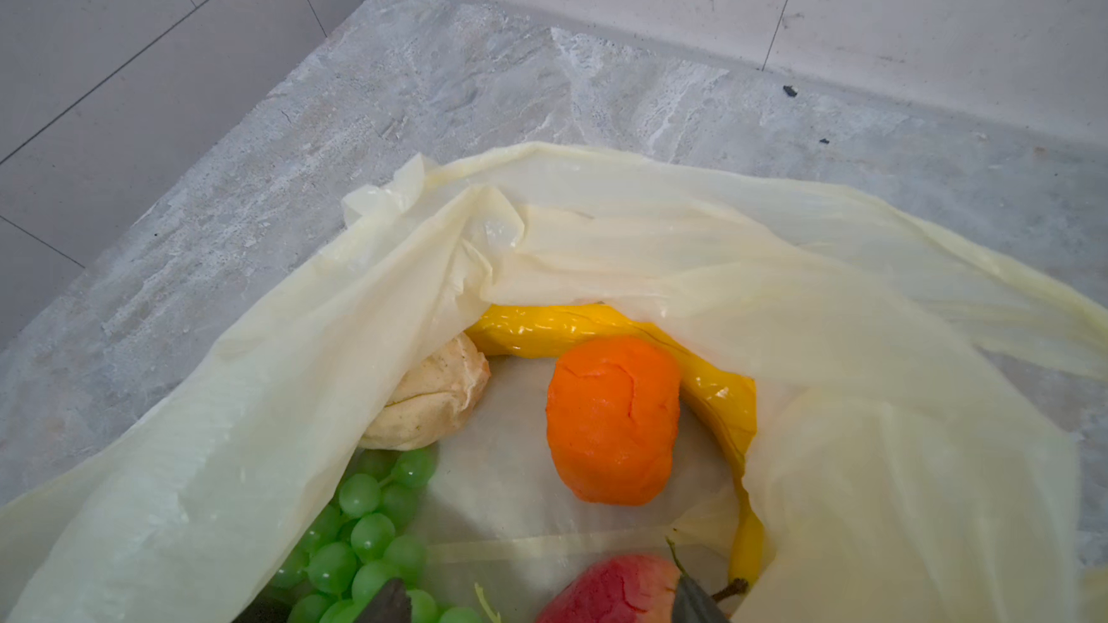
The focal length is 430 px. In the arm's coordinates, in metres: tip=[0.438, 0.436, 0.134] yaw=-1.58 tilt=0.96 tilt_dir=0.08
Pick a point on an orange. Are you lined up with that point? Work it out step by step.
Orange: pixel (611, 418)
Where the gripper would land if lowered vertically: (567, 598)
Gap right in the image ~ 0.019 m
Gap up in the image ~ 0.055 m
Image right, in the arm's axes = (cos(yaw), sin(yaw)) = (cos(-1.58), sin(-1.58)) = (-0.009, -1.000)
Image up, in the arm's axes = (-sin(yaw), cos(yaw)) = (1.000, -0.009)
Move = gap right * image right + gap up * image up = 0.019 * (-0.009, -1.000) + 0.055 * (1.000, -0.009) = (0.055, -0.019) m
New position = tip + move = (0.438, 0.436) + (0.055, -0.019) = (0.493, 0.417) m
Length of the move = sqrt(0.055**2 + (-0.019)**2) = 0.058 m
Lined up (within 0.02 m)? 0.058 >= 0.02, so no
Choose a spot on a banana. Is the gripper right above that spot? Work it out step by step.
Banana: pixel (608, 326)
Where the gripper would land if lowered vertically: (567, 598)
Gap right in the image ~ 0.022 m
Gap up in the image ~ 0.100 m
Image right, in the arm's axes = (cos(yaw), sin(yaw)) = (cos(-1.58), sin(-1.58)) = (-0.009, -1.000)
Image up, in the arm's axes = (-sin(yaw), cos(yaw)) = (1.000, -0.009)
Move = gap right * image right + gap up * image up = 0.022 * (-0.009, -1.000) + 0.100 * (1.000, -0.009) = (0.100, -0.023) m
New position = tip + move = (0.438, 0.436) + (0.100, -0.023) = (0.538, 0.413) m
Length of the move = sqrt(0.100**2 + (-0.023)**2) = 0.103 m
Lined up (within 0.02 m)? 0.103 >= 0.02, so no
